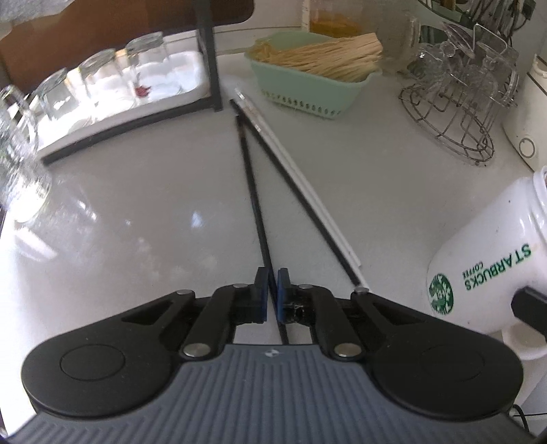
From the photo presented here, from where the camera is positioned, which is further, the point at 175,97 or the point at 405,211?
the point at 175,97

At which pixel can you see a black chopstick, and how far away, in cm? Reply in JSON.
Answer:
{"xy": [253, 191], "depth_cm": 22.2}

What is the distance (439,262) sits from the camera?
164 mm

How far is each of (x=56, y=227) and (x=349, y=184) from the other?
30.2 centimetres

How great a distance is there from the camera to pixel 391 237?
204mm

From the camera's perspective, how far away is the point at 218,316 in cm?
7.8

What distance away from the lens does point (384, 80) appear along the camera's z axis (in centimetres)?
34.9

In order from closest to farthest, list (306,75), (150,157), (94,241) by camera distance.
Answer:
(94,241)
(306,75)
(150,157)

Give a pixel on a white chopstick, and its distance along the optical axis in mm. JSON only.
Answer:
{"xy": [328, 222], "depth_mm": 208}

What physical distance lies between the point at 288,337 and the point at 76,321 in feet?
0.573

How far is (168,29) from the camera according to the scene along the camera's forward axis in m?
0.241

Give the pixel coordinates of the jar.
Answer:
(485,273)

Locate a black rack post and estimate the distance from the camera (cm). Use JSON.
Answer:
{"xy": [209, 55], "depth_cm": 22.1}

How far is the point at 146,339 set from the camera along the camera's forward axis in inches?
2.41

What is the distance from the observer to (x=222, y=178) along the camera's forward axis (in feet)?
0.757

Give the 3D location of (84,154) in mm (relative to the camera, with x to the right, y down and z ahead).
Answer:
(-234, -76, 248)

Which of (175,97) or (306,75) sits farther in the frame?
(175,97)

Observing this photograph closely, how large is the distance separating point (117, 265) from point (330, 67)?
0.933ft

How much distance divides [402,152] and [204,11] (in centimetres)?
25.7

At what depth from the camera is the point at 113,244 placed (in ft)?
0.629

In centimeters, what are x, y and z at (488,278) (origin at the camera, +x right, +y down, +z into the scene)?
(12.2, 3.6, 10.4)

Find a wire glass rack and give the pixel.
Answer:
[455,113]
